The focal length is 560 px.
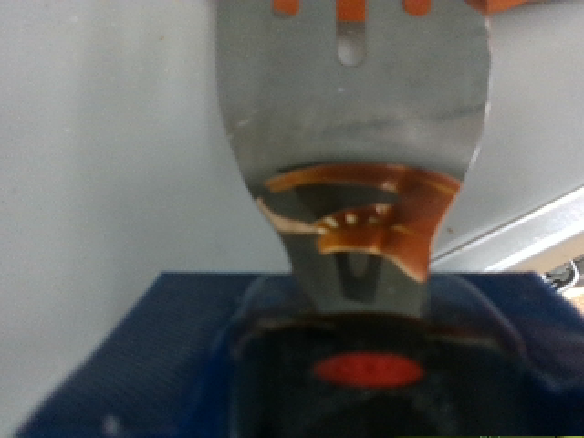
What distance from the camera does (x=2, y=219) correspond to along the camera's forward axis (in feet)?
0.46

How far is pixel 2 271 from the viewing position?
0.465 ft
